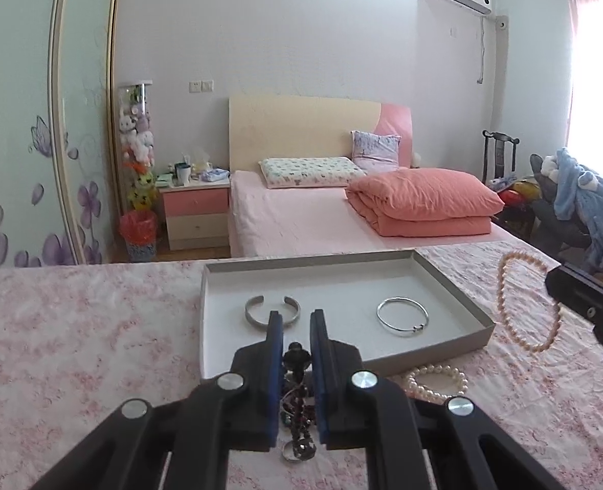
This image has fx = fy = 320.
Range to the folded pink quilt at 426,201? (in m) Leave out the unit. If it isn't there, say "absent".
1.30
Does the camera see the surface at 548,234 at a greater distance than the surface at 408,62?
no
